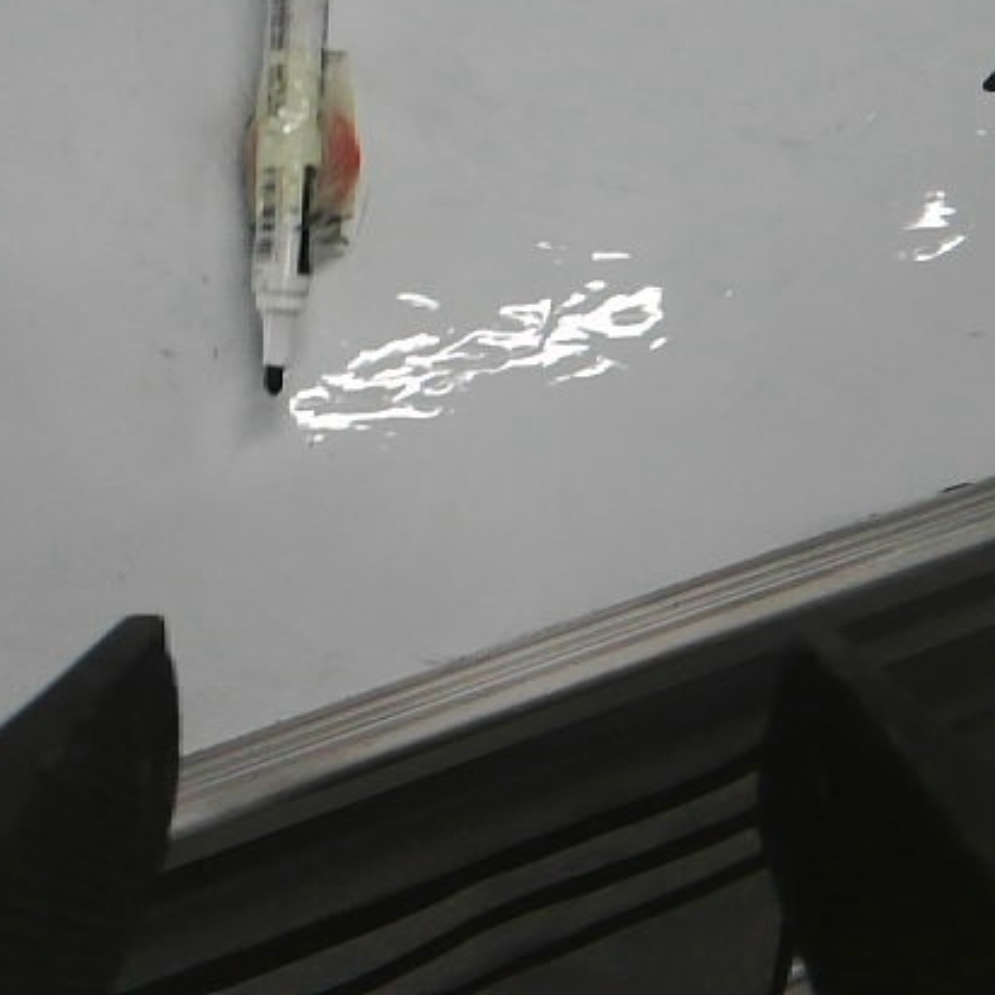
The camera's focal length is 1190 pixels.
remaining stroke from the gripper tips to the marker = 19 cm
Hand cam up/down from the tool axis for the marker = up
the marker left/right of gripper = left
